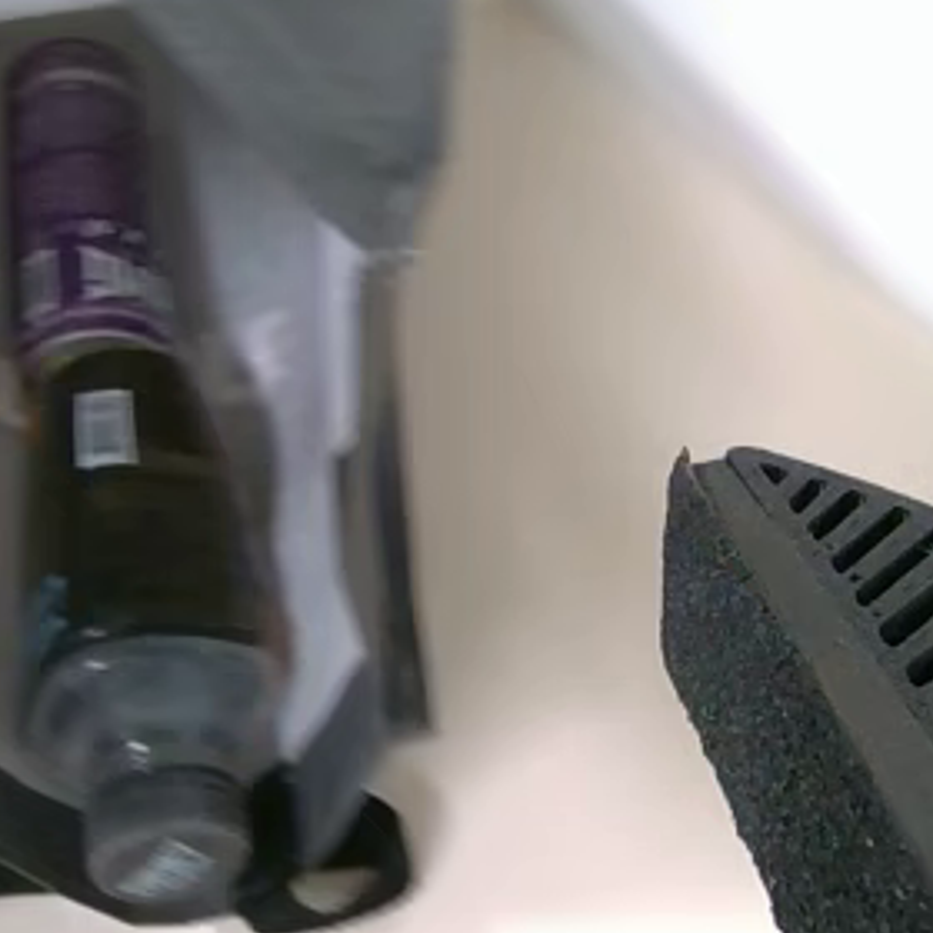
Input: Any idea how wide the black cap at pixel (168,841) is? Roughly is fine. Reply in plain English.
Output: 41 millimetres, roughly.
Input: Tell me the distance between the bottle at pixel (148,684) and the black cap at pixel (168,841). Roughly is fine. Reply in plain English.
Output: That's roughly 42 millimetres.
